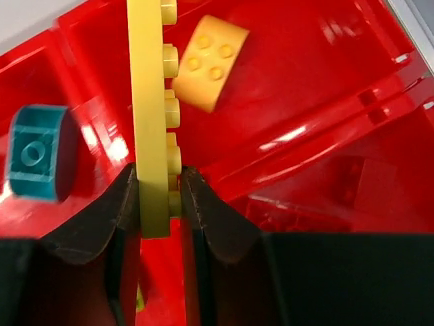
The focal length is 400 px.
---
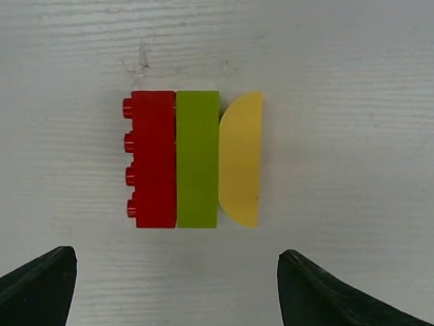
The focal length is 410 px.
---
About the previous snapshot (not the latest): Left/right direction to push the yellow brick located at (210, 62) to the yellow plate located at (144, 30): left.
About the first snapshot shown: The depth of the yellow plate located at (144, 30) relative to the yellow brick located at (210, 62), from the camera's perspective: closer.
